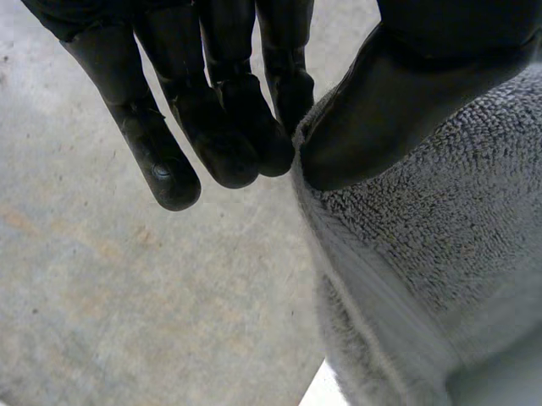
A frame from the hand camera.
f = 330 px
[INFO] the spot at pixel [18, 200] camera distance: 55.1 cm
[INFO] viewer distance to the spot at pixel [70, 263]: 55.6 cm
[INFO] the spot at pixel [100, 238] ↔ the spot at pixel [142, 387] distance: 26.3 cm
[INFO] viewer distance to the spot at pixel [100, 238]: 57.3 cm
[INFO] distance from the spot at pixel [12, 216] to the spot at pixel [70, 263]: 12.2 cm
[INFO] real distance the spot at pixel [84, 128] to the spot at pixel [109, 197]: 13.4 cm
